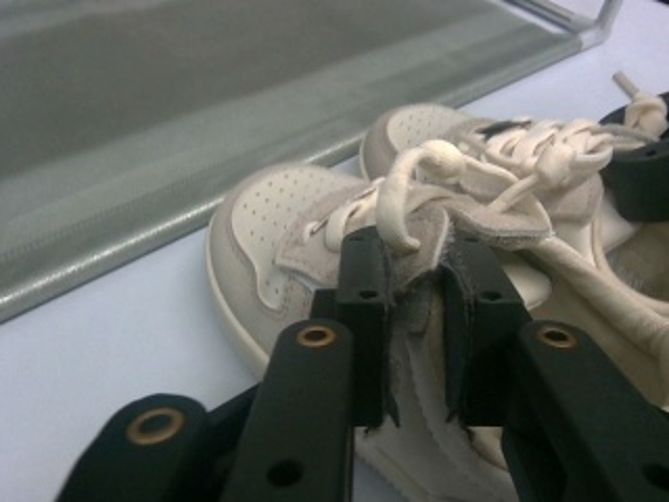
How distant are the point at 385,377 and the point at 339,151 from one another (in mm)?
158

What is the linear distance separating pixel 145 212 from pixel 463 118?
13.9 centimetres

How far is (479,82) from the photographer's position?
0.856 ft

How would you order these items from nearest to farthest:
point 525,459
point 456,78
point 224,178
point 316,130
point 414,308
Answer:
1. point 525,459
2. point 414,308
3. point 224,178
4. point 316,130
5. point 456,78

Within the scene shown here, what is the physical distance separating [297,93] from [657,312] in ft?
0.692

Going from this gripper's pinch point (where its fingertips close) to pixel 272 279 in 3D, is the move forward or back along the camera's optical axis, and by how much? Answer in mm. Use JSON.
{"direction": "forward", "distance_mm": 21}

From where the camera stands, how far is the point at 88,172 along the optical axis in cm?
21.2

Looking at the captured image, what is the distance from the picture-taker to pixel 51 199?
0.656 feet

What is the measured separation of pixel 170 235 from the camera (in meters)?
0.188

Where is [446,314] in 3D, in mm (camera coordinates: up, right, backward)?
(-12, 21, -86)

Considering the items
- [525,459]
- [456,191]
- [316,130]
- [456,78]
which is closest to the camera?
[525,459]

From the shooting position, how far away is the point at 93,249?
0.595 feet

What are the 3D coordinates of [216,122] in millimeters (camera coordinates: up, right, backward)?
(66, -60, -237)

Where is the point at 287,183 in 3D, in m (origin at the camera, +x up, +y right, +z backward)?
(0.024, -0.016, -0.161)

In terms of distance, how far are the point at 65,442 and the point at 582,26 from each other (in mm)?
371

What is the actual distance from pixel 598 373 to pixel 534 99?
9.46 inches

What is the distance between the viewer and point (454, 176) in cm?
10.8

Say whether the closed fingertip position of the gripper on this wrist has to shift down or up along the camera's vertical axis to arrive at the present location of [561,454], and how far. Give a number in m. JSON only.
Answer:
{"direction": "down", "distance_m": 0.017}

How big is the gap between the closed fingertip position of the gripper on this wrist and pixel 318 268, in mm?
22

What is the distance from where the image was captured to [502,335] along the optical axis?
7.3 centimetres

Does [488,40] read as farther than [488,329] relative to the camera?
Yes

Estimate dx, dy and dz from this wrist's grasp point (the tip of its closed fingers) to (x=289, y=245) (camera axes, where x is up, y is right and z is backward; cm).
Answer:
(0.9, -3.0, -1.6)

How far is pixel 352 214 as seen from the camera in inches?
4.50

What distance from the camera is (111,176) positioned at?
21.0cm

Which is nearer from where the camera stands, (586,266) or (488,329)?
(488,329)

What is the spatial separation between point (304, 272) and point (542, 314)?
6.0 cm

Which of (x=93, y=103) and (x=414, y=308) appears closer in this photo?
(x=414, y=308)
